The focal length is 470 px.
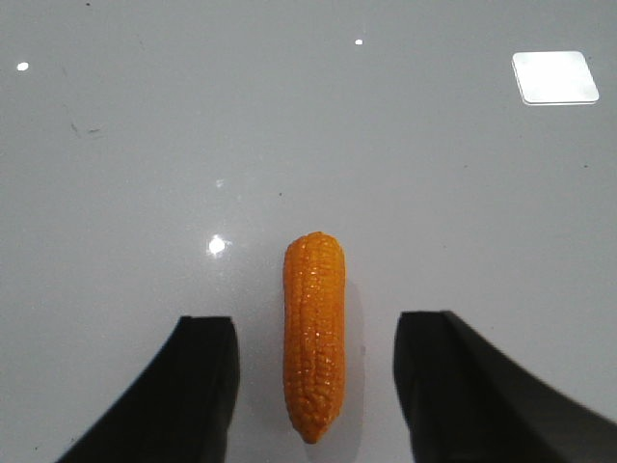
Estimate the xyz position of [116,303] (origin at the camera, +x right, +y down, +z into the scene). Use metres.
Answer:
(-0.144, 0.063, 0.363)

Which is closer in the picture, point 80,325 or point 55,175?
point 80,325

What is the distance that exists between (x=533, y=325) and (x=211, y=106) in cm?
34.3

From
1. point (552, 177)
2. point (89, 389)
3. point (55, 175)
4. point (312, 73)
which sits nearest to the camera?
point (89, 389)

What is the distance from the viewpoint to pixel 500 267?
1.190ft

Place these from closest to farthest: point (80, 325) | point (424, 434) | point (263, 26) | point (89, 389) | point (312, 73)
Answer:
point (424, 434)
point (89, 389)
point (80, 325)
point (312, 73)
point (263, 26)

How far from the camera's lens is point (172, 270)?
375 millimetres

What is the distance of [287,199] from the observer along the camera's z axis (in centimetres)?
40.7

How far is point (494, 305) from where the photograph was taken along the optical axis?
347mm

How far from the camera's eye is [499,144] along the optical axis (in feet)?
1.402

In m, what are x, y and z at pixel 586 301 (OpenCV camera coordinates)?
(0.203, 0.058, 0.345)

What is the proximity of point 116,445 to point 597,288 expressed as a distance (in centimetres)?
36.8

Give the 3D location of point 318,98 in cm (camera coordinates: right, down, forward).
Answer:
(1.3, -12.0, 47.1)

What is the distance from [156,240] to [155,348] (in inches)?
3.57

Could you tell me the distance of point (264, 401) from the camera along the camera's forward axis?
320mm

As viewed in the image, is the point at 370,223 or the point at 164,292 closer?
the point at 164,292

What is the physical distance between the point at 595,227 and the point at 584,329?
3.51 inches

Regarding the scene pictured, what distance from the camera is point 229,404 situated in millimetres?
104

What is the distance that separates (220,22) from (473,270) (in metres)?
0.392

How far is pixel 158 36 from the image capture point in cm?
53.7

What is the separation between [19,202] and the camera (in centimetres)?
41.9

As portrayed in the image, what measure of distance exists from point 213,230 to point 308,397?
0.168 m

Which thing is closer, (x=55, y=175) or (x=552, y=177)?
(x=552, y=177)
